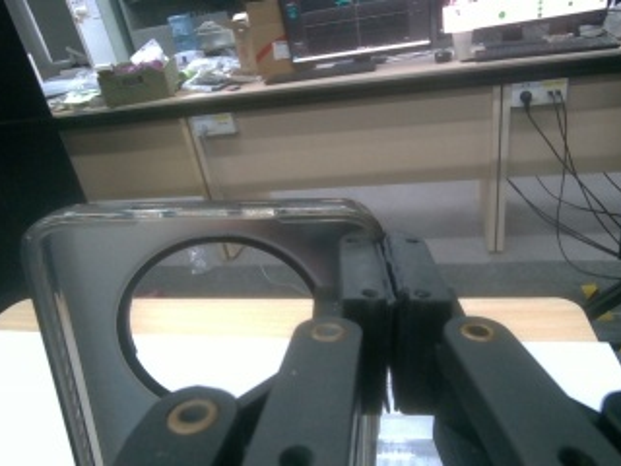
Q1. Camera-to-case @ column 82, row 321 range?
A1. 0.5 ft

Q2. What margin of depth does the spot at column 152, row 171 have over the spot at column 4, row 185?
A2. 1.7 ft

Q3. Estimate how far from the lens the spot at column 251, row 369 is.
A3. 1.4 ft

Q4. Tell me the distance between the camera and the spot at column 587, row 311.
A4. 3.9 ft

